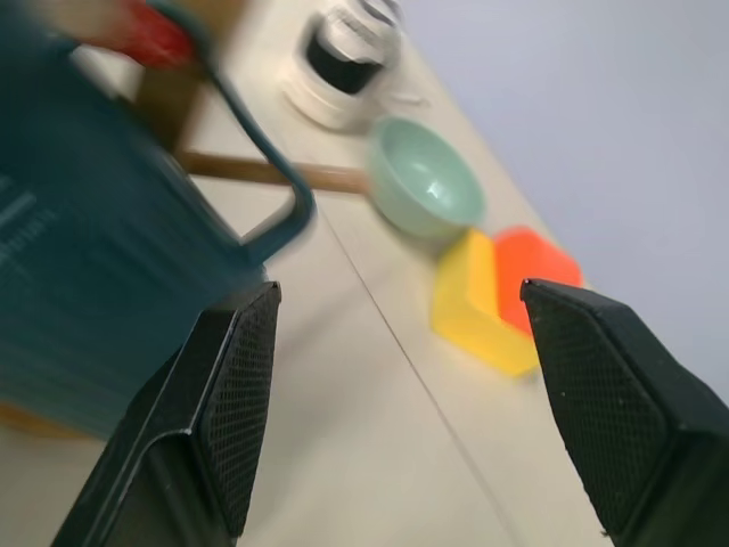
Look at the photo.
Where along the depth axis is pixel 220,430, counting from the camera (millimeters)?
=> 64 mm or so.
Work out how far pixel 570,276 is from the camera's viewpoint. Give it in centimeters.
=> Approximately 36.9 cm.
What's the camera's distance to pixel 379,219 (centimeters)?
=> 43.8 cm.
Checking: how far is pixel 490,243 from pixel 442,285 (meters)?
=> Straight line: 0.064 m.
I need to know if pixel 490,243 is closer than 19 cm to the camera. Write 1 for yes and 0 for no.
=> 0
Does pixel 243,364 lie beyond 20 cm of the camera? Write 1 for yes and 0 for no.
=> 0
